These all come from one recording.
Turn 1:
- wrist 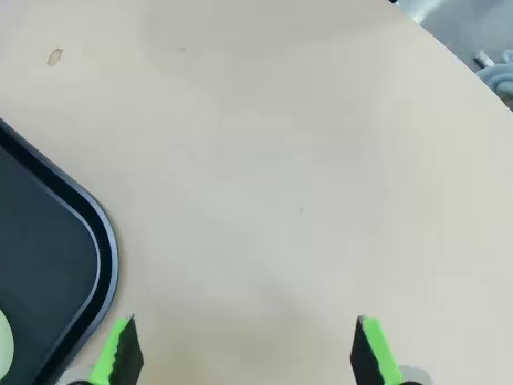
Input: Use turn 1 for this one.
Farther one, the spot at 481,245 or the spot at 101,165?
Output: The spot at 481,245
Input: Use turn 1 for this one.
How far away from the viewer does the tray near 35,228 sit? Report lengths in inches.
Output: Approximately 9.2 inches
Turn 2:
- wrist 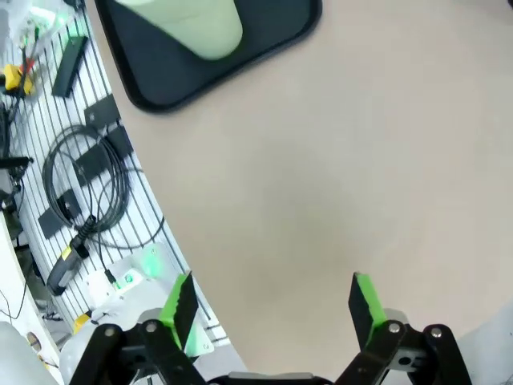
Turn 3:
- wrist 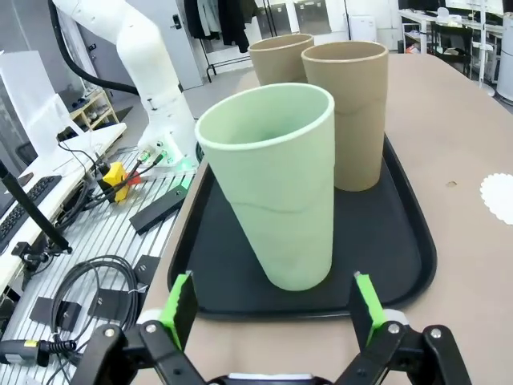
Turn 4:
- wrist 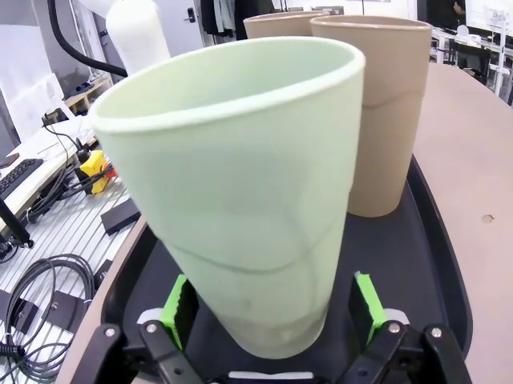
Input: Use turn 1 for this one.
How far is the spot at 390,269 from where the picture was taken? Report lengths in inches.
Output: Approximately 10.9 inches
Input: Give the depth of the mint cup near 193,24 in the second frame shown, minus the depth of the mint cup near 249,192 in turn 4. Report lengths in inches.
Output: 5.9 inches
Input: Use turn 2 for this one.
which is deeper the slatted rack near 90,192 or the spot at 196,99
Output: The slatted rack near 90,192
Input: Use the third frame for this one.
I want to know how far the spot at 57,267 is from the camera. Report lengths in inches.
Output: Approximately 22.5 inches
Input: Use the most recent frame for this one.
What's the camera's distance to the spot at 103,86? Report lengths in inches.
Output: Approximately 112.7 inches
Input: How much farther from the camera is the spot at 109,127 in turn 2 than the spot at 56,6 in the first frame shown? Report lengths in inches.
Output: 8.8 inches
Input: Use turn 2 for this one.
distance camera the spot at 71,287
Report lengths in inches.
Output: Approximately 21.8 inches
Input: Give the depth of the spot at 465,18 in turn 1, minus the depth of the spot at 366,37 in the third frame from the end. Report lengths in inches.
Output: 51.4 inches
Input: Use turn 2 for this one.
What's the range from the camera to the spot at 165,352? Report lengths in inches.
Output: Approximately 3.1 inches
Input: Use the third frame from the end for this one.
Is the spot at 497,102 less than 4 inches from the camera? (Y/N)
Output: N
